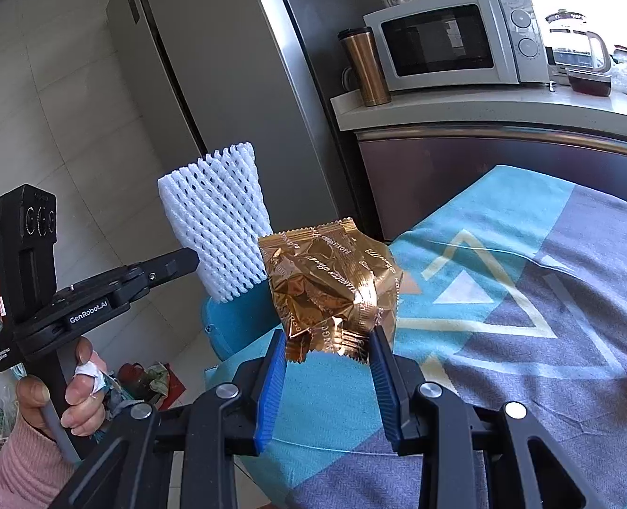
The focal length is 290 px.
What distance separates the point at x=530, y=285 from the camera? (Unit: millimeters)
185 mm
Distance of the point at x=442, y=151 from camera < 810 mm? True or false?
true
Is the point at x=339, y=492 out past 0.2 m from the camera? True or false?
false
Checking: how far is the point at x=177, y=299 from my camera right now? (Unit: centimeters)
138.8 cm
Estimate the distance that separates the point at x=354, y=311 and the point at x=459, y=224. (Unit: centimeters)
21.5 cm
